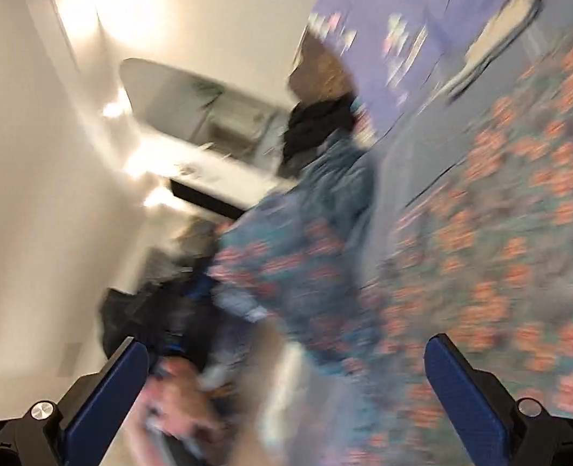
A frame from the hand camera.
**Question:** Straight-line distance, the surface at 216,177 to the surface at 66,106? Tell me briefly.
**Answer:** Just about 1.82 m.

**Question:** Straight-line distance, the surface at 170,370 to the surface at 104,91? Tell me briefly.
**Answer:** Just about 2.76 m.

**Question:** Straight-line distance, the surface at 287,47 to the surface at 9,245? Tell me briefly.
**Answer:** Just about 2.73 m.

**Question:** Say which is more distant from the camera: the surface at 287,47 or the surface at 104,91. Answer in a sentence.
**Answer:** I'd go with the surface at 104,91.

**Question:** From the camera, how far is the surface at 66,106? Answer in a sentence.
**Answer:** It's about 2.25 m away.

**Question:** the surface at 216,177 or the surface at 170,370 nearer to camera
Answer in a sentence.
**Answer:** The surface at 170,370 is the nearer one.

**Question:** distance camera the surface at 9,245
Answer in a sentence.
**Answer:** I'd estimate 2.18 m.

